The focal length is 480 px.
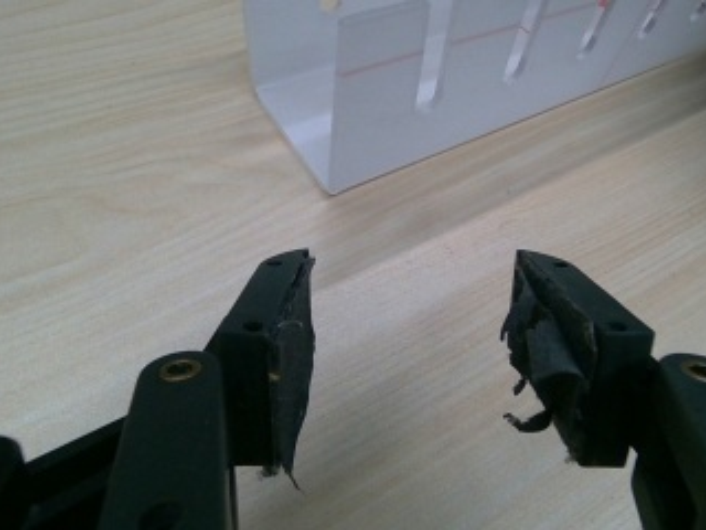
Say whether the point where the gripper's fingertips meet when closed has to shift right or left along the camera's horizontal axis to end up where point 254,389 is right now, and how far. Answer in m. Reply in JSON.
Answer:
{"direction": "left", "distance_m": 0.030}

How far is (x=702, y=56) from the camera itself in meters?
0.25

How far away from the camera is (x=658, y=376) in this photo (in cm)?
6.7

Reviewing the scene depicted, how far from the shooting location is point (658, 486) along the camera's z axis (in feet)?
0.21

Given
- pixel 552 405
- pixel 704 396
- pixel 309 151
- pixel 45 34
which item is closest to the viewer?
pixel 704 396

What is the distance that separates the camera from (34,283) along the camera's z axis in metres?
0.15

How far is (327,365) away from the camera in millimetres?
142

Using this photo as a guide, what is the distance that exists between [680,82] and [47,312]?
29.3cm

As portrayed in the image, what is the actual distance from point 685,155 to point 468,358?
0.15 m

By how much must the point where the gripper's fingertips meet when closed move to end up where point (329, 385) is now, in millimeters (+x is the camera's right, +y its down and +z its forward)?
(-21, 27, 26)

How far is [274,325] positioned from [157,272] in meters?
0.09

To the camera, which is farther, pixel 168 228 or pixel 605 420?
pixel 168 228

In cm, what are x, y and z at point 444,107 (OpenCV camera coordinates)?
(3.3, -5.6, 16.8)

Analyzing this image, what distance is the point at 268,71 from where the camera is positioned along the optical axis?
0.637 ft

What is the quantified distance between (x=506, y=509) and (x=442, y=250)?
0.08m

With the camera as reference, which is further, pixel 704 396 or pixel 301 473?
pixel 301 473

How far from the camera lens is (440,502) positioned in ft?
0.41

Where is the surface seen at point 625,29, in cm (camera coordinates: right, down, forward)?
(11.1, -9.5, 18.8)

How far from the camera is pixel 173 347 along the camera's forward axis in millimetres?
141

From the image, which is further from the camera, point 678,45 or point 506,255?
point 678,45

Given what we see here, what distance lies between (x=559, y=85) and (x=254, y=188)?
0.438ft

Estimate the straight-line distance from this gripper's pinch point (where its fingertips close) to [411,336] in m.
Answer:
0.04

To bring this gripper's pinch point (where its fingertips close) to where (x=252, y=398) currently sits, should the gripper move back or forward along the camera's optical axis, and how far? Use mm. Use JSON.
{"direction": "back", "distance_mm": 38}

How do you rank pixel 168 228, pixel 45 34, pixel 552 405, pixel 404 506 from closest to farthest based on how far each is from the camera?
1. pixel 552 405
2. pixel 404 506
3. pixel 168 228
4. pixel 45 34

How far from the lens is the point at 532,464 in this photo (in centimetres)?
13.1

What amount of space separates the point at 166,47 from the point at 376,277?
0.14 m

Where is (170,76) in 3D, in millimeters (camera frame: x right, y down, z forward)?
(-76, -79, 203)
